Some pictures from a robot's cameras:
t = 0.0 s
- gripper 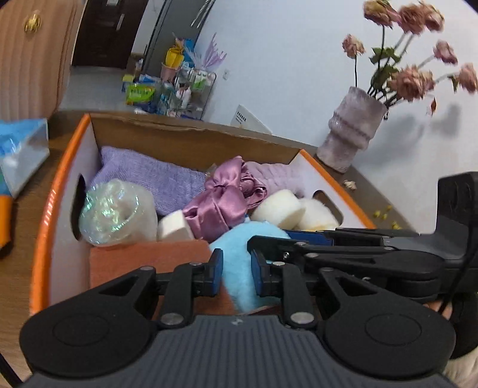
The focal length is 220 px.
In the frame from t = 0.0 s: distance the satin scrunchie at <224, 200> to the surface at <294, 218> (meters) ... 0.078
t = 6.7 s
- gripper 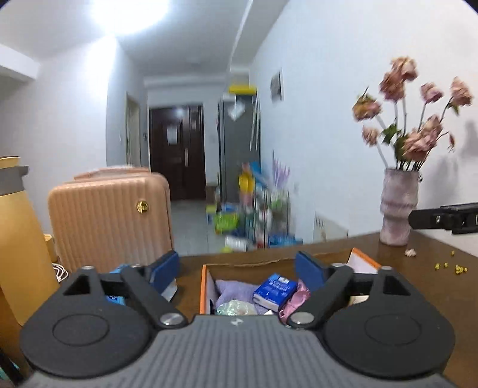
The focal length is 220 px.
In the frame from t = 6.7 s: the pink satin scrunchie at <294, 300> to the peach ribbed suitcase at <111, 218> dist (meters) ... 0.390
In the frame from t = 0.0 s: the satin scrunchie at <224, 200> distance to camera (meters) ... 0.210
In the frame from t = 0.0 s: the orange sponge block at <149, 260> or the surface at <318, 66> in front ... orange sponge block at <149, 260>
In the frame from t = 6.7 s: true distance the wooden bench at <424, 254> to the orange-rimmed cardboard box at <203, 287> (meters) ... 0.633
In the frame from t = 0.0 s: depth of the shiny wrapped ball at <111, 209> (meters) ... 0.140
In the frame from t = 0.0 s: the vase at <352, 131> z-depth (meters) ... 0.515
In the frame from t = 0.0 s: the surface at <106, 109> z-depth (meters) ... 1.957
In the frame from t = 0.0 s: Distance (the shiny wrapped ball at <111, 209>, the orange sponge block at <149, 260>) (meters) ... 0.046
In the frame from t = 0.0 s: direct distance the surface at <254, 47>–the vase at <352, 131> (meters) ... 1.192
